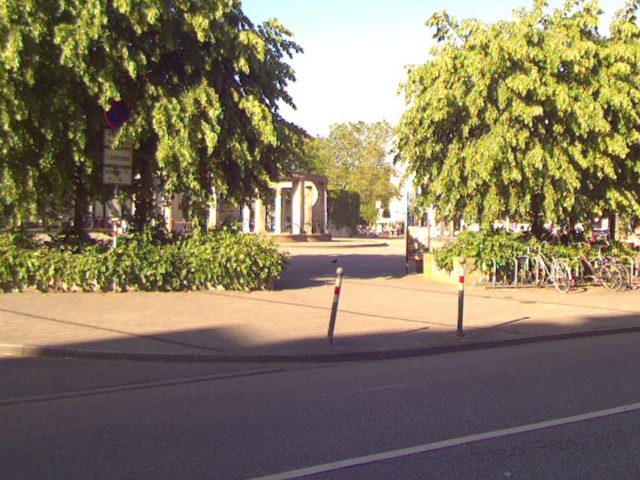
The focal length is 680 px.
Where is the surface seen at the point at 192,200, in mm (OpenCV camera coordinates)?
(-2637, -791, 14467)

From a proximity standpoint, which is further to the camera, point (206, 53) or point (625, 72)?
point (625, 72)

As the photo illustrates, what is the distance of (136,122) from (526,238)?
9.07m

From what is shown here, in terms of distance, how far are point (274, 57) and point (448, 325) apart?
7559 mm

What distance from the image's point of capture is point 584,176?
16780 millimetres

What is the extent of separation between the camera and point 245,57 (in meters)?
14.4

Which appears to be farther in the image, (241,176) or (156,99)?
(241,176)

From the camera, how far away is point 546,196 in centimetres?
1524

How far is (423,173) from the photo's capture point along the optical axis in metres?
18.4

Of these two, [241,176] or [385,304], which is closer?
[385,304]

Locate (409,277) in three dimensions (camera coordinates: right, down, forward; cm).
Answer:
(220, 86, 1643)

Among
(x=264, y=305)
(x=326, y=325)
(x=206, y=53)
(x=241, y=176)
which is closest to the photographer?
(x=326, y=325)

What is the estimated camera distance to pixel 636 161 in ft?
55.4

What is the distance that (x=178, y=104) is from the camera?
13285 millimetres

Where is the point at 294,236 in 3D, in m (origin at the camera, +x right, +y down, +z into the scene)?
(-1.26, -0.21, 34.68)

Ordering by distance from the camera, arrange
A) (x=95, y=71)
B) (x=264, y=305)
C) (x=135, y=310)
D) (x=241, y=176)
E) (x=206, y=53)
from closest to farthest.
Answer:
1. (x=135, y=310)
2. (x=264, y=305)
3. (x=95, y=71)
4. (x=206, y=53)
5. (x=241, y=176)

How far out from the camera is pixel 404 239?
61.6ft

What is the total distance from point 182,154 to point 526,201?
854 centimetres

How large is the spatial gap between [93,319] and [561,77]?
39.5 feet

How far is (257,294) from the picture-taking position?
13.2 meters

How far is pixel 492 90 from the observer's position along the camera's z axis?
15492mm

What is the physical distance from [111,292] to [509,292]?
25.5 feet

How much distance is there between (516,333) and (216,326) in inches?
166
